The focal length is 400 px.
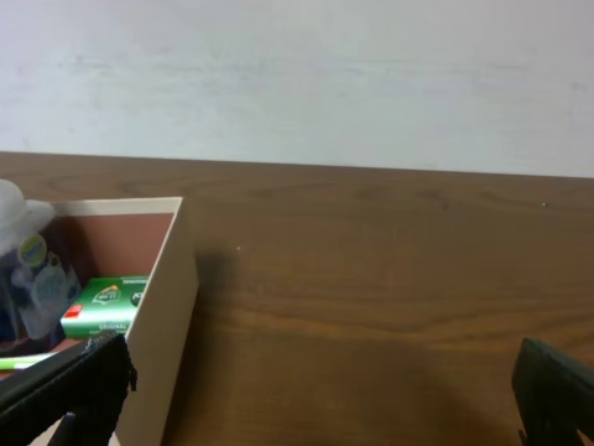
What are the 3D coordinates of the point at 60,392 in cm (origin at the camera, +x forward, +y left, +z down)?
(7.5, 4.3, 3.1)

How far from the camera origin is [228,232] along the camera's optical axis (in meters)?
0.458

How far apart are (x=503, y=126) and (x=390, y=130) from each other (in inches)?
6.10

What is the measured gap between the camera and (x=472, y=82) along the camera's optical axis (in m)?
0.521

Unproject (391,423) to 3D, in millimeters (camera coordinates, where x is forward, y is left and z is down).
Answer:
(257, -62, 129)

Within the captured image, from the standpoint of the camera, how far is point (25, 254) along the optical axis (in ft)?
0.921

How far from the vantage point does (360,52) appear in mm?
525

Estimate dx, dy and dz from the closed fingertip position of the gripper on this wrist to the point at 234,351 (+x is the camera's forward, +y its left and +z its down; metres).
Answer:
(0.217, 0.052, 0.064)

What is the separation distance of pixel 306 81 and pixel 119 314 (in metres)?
0.390

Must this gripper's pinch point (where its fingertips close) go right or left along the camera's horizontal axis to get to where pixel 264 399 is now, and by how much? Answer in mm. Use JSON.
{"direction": "left", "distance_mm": 26}

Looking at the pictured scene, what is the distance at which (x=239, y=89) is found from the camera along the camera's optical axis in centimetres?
57.6

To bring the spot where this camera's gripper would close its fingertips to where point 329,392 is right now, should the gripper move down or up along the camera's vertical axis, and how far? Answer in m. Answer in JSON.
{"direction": "down", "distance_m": 0.083}

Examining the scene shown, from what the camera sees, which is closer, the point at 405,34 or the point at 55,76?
the point at 405,34

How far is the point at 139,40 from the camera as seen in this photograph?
56.4 cm

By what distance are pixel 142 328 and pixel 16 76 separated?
1.938ft

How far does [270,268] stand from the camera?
15.75 inches

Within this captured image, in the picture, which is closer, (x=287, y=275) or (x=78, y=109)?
(x=287, y=275)

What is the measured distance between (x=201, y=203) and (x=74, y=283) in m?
0.209

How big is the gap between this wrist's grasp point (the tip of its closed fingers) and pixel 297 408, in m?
0.196

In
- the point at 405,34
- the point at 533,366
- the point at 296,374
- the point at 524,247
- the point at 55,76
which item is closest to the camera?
the point at 533,366

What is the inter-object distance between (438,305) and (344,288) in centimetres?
8.5

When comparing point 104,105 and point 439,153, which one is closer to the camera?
point 439,153

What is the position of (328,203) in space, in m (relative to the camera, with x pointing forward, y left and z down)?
(0.509, -0.041, -0.024)

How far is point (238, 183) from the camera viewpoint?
0.562 meters

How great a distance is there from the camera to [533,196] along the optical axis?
0.517 meters

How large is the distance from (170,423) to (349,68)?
1.512 ft

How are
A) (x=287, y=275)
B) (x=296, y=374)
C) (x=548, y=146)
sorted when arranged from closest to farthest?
(x=296, y=374) < (x=287, y=275) < (x=548, y=146)
